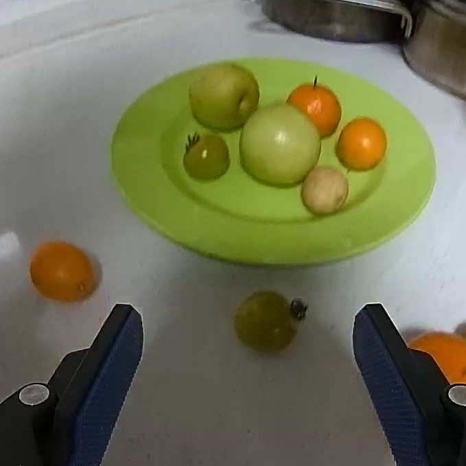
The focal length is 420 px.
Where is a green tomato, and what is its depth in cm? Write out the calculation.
Location: (266, 320)
Endpoints: (236, 310), (295, 330)
Size in the image = sqrt((295 - 236)^2 + (330 - 310)^2) = 62 px
True size: about 2.8 cm
Depth = focal length * true size / size in the image = 420 * 2.8 / 62 = 19.0 cm
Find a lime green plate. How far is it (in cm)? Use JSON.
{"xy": [239, 218], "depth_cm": 23.7}
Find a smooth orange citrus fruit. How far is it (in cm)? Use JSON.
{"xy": [456, 358], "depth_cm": 14.8}
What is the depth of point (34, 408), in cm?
6.7
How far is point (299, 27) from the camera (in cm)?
44.3
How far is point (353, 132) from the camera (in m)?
0.263
